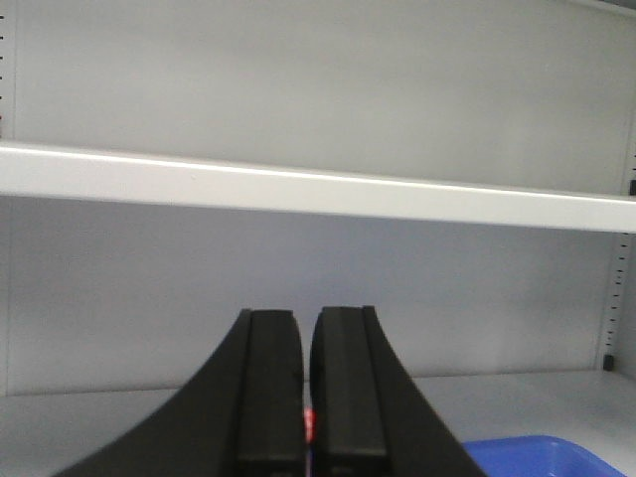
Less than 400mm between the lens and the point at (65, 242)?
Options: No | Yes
No
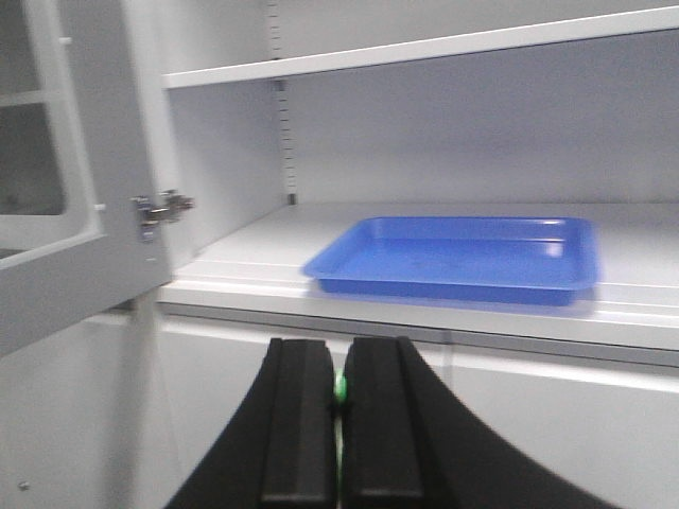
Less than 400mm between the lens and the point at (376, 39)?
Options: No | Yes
No
